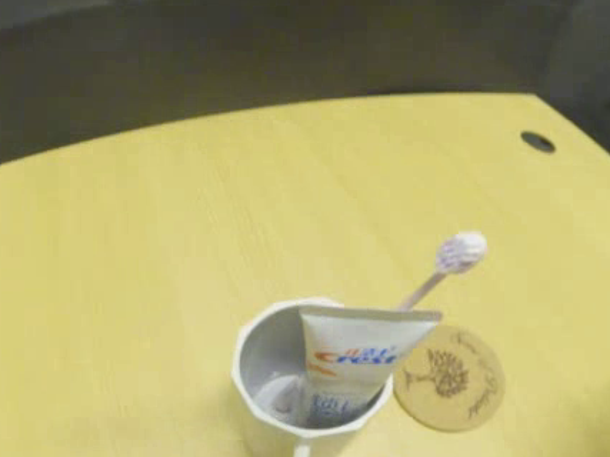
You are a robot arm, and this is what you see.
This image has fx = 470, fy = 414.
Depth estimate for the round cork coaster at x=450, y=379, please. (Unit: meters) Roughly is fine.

Approximately 0.35 meters.

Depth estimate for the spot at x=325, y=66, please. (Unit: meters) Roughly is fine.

Approximately 0.66 meters.

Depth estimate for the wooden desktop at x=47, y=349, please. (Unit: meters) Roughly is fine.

Approximately 0.34 meters.

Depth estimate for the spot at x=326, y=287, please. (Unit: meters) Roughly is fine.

Approximately 0.42 meters.

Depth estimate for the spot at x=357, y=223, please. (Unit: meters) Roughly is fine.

Approximately 0.49 meters.

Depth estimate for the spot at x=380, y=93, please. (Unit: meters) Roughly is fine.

Approximately 0.73 meters.

